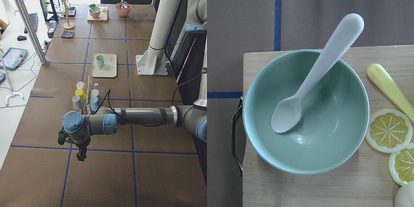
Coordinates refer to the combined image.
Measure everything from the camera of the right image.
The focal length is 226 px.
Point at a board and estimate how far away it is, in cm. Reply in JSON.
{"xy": [315, 200], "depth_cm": 31.3}
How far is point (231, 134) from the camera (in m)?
0.345
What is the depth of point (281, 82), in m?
0.286
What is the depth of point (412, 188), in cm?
27.7
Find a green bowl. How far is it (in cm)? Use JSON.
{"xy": [306, 112], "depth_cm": 29.7}
